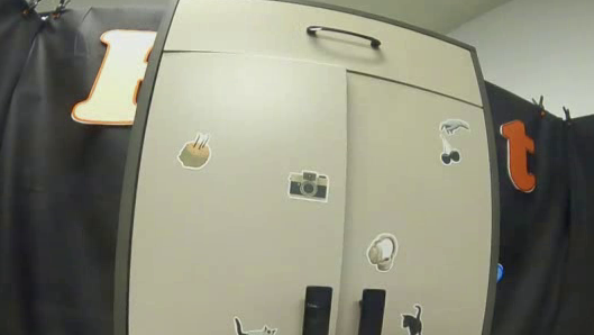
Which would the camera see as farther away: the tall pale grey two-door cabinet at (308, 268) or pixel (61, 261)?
As for the tall pale grey two-door cabinet at (308, 268) and pixel (61, 261), the farther away is pixel (61, 261).
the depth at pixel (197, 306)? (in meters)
The depth of pixel (197, 306) is 0.365 meters.
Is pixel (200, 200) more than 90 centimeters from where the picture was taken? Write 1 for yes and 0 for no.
0
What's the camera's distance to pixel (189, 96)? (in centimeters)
Pixel (189, 96) lies at roughly 44.1 centimeters from the camera.
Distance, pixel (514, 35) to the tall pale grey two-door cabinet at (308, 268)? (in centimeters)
Pixel (514, 35) and the tall pale grey two-door cabinet at (308, 268) are 220.5 centimeters apart.
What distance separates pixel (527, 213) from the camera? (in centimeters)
The camera is separated from pixel (527, 213) by 88.9 centimeters.
